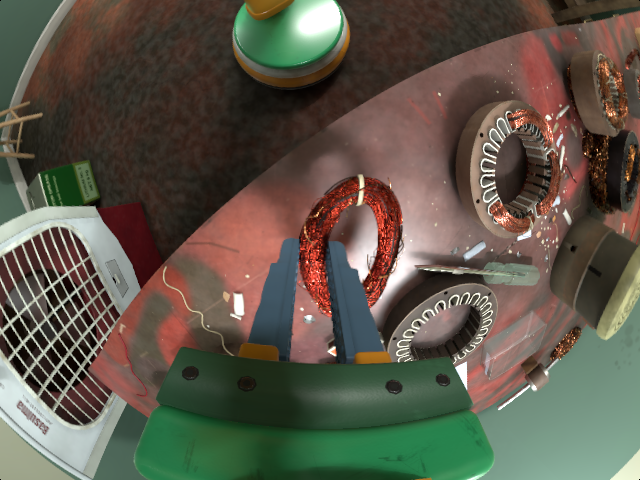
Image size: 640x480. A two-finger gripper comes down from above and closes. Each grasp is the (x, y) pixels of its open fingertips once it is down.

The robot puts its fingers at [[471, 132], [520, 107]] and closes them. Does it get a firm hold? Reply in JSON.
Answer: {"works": false, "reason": "too_narrow"}

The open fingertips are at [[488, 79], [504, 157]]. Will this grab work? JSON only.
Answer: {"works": true}

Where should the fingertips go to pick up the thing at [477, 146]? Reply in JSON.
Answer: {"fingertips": [[491, 241], [502, 191]]}

